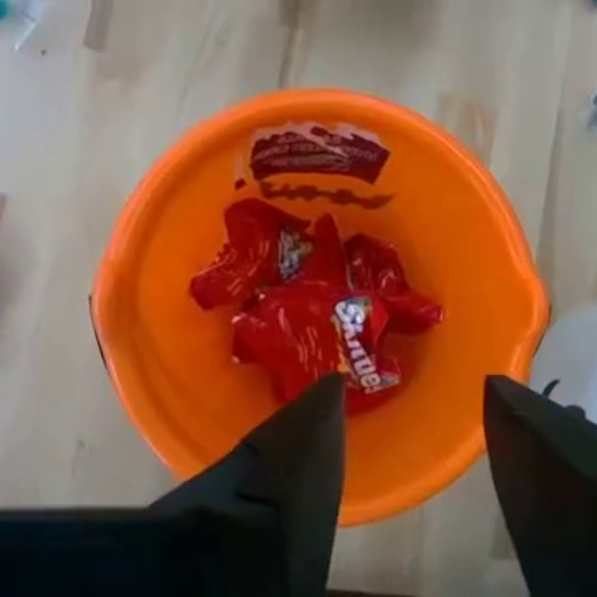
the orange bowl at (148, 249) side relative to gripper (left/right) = left
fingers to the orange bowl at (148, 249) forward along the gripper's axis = 10 centimeters
